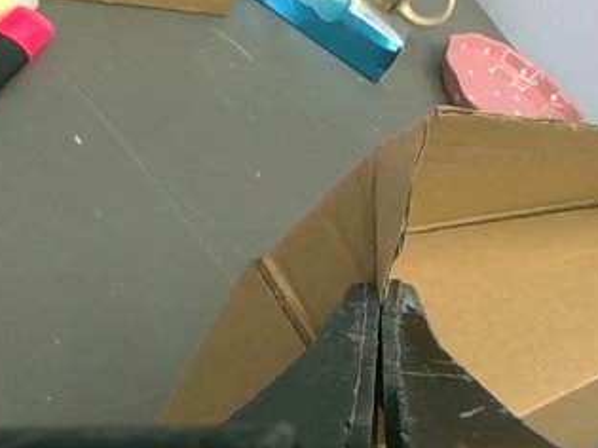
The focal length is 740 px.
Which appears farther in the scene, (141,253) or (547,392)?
(141,253)

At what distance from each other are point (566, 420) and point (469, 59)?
0.59 metres

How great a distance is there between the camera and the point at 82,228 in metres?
0.39

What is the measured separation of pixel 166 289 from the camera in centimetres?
38.7

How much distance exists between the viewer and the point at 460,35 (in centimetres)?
73.8

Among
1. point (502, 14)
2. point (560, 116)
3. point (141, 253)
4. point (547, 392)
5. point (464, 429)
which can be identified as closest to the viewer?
point (464, 429)

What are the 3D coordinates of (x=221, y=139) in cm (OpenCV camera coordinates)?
(-4.9, -5.4, 48.3)

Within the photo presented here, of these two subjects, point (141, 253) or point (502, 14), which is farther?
point (502, 14)

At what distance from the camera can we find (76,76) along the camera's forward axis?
1.490ft

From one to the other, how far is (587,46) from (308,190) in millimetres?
531

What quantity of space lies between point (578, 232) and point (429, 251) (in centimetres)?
8.0

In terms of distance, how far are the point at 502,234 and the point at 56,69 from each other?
0.32 metres

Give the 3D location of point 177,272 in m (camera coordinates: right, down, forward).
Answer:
(-0.063, 0.025, 0.399)

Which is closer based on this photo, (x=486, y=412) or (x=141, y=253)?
(x=486, y=412)

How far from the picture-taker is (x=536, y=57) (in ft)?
2.99

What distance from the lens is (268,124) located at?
20.50 inches

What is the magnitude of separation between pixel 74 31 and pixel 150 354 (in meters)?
0.23

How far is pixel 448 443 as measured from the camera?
0.240 ft

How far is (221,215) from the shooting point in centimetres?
44.0

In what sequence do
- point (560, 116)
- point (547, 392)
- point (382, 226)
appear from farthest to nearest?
point (560, 116) → point (547, 392) → point (382, 226)

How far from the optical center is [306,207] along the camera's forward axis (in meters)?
0.48

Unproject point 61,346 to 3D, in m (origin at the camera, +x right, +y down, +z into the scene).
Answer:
(-0.104, 0.054, 0.340)

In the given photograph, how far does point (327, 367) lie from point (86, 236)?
0.998 ft
